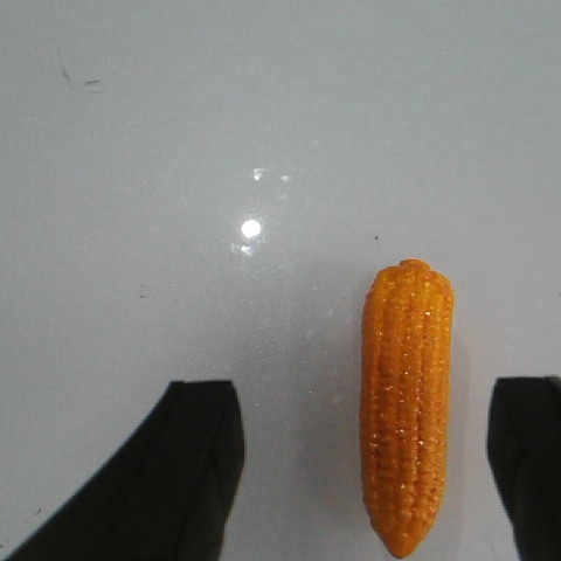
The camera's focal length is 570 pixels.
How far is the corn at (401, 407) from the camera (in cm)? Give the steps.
Real size ~ 4.1 cm
Endpoints: (360, 406), (447, 410)
Size in the image = sqrt((447 - 360)**2 + (410 - 406)**2) = 87 px
Distance = focal length * real size / size in the image = 570 * 4.1 / 87 = 26.9 cm
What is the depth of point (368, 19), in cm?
43.2
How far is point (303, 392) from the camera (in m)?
0.31
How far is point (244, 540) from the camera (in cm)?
27.5
